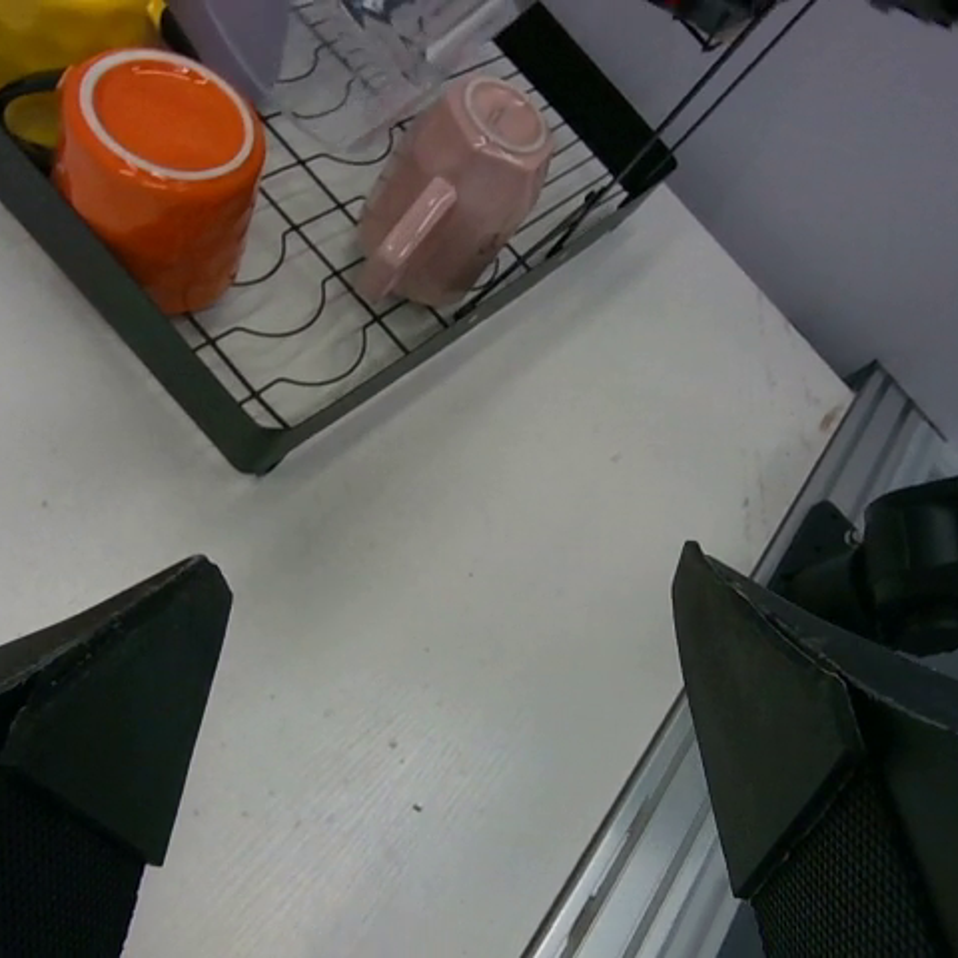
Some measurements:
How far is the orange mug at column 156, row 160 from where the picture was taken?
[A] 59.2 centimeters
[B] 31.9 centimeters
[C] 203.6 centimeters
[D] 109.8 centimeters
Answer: B
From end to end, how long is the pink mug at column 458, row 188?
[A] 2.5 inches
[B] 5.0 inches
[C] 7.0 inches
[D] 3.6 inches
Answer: B
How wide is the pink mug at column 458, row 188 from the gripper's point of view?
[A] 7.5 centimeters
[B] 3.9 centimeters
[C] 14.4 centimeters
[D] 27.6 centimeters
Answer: A
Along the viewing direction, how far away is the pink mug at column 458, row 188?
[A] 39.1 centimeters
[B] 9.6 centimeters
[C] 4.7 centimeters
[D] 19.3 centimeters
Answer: A
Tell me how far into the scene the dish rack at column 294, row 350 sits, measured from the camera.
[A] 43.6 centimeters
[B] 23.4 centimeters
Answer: A
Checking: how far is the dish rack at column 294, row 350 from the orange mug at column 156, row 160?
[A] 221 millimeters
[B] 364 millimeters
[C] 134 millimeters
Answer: C
